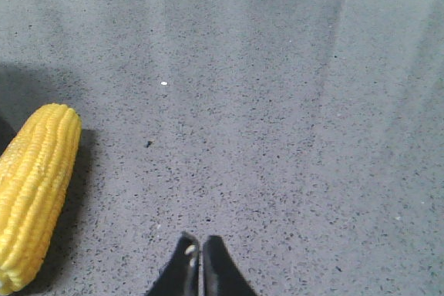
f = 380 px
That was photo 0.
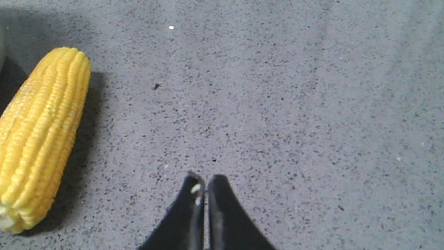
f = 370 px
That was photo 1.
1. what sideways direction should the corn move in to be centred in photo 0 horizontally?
Right
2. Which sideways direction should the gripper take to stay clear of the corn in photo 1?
Right
